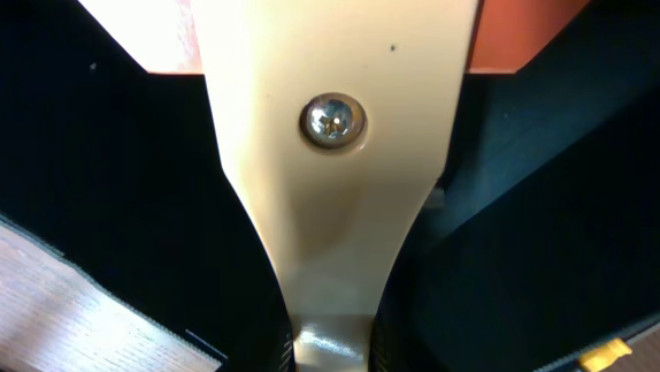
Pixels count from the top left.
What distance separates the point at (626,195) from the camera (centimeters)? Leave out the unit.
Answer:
12
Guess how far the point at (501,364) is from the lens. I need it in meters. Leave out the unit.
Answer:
0.11
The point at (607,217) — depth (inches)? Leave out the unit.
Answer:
5
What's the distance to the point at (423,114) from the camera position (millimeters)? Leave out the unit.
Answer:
53
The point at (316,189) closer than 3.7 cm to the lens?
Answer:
no
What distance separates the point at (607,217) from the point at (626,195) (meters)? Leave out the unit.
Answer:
0.01
